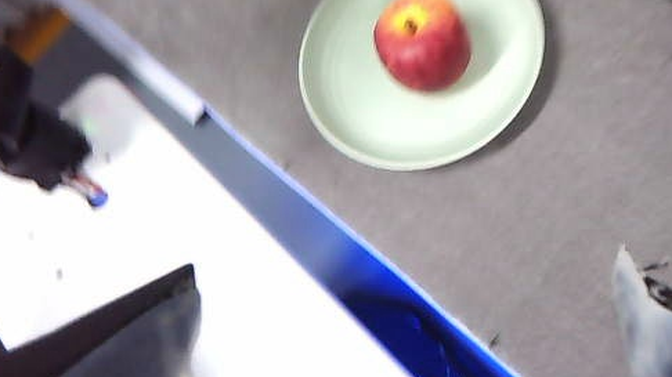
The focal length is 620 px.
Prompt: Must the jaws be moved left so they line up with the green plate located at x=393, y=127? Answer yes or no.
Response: Yes.

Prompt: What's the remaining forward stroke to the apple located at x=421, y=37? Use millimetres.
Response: 337

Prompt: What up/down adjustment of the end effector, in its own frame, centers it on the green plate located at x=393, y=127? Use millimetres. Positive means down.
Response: 84

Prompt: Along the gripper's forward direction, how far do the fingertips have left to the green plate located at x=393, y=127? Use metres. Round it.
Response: 0.36

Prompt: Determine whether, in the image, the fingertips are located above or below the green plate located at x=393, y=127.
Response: Below.

